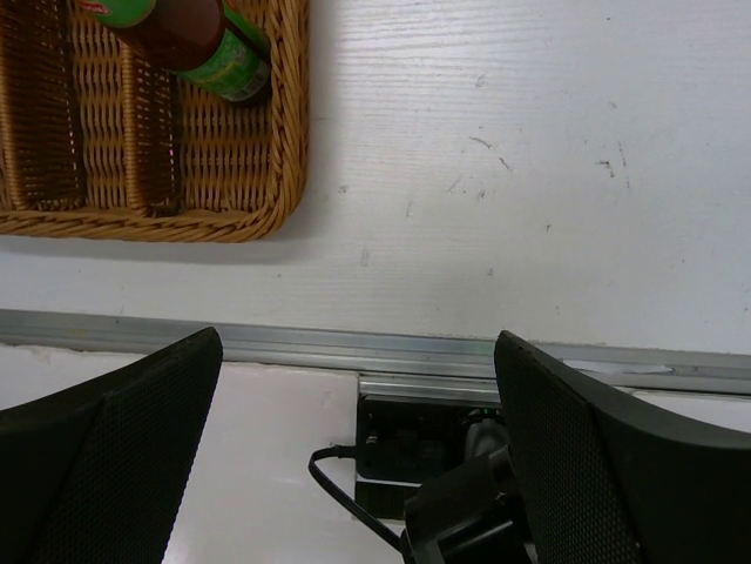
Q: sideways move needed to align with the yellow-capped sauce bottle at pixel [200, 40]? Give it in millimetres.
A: left by 82 millimetres
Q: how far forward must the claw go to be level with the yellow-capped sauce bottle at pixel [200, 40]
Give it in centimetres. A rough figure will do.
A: approximately 16 centimetres
